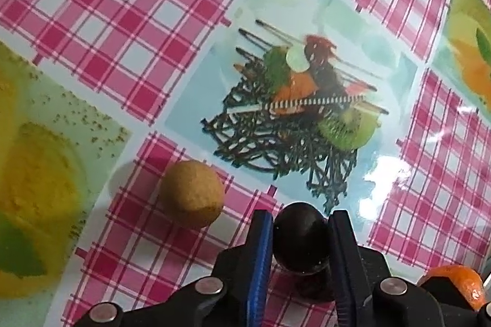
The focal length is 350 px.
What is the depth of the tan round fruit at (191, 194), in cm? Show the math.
True size ≈ 2.6 cm
Edges: (186, 228), (197, 160)
Size in the image = √((197 - 186)² + (228 - 160)²) = 69 px
Distance from the camera = focal length × true size / size in the image = 350 × 2.6 / 69 = 13.2 cm
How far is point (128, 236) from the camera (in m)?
0.13
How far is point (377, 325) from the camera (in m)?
0.07
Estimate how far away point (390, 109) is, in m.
0.20
